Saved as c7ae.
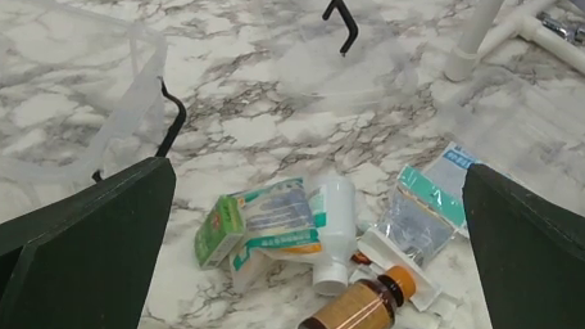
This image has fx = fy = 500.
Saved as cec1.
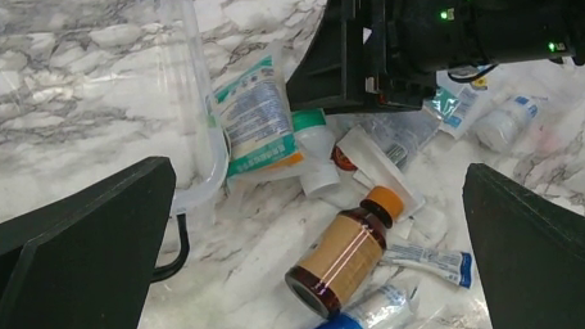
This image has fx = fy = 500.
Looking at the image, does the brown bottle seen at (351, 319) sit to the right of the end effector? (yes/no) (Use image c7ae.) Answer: Yes.
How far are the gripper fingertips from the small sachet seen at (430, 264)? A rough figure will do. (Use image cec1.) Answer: ~272 mm.
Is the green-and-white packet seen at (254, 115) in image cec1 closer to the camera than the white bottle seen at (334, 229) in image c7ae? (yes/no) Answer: Yes.
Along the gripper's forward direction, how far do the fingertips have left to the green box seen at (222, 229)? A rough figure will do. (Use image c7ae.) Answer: ~99 mm.
